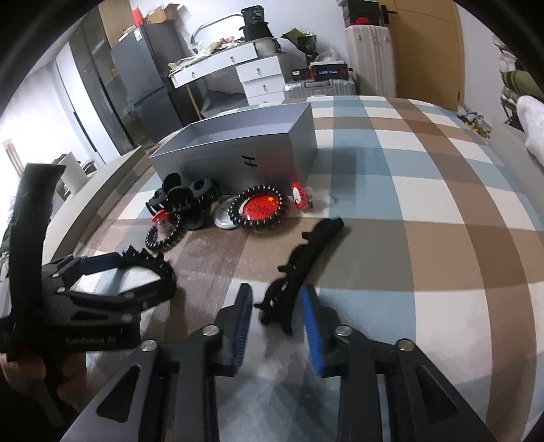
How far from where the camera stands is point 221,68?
1.184 m

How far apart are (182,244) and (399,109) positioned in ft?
1.462

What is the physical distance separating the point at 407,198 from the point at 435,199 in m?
0.031

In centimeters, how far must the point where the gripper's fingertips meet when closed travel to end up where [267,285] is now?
1.5

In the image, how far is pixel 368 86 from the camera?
3.543ft

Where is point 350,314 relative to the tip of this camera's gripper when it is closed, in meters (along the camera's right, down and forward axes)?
(0.042, 0.011, -0.014)

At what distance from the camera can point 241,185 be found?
20.3 centimetres

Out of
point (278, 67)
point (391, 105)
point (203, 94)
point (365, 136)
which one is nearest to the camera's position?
point (365, 136)

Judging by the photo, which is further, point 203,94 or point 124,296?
point 203,94

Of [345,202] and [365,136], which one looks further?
[365,136]

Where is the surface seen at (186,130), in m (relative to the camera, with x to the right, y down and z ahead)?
(-0.132, -0.154, 0.254)

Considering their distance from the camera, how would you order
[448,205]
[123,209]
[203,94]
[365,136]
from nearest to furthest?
[448,205], [365,136], [123,209], [203,94]

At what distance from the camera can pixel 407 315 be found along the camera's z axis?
0.104 metres

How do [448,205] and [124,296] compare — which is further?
[448,205]

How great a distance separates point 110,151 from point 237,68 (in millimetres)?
2195

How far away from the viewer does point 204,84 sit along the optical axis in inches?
66.39

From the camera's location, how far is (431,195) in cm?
15.8

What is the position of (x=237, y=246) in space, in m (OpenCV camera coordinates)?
(-0.033, 0.008, 0.170)

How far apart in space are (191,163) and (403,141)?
10.51 inches

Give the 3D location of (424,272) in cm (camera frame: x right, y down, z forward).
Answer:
(10.0, 2.5, 11.7)

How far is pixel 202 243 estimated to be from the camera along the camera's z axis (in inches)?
7.16

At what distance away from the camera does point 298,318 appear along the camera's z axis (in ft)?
0.398

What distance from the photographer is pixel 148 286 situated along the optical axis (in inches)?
4.93

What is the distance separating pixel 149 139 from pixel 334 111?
2.413 m

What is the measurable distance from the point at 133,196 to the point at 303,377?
372 millimetres

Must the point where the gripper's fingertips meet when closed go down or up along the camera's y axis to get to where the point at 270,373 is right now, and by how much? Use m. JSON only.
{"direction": "down", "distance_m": 0.042}

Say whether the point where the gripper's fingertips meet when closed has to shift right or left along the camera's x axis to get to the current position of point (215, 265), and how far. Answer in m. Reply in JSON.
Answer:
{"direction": "left", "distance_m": 0.051}
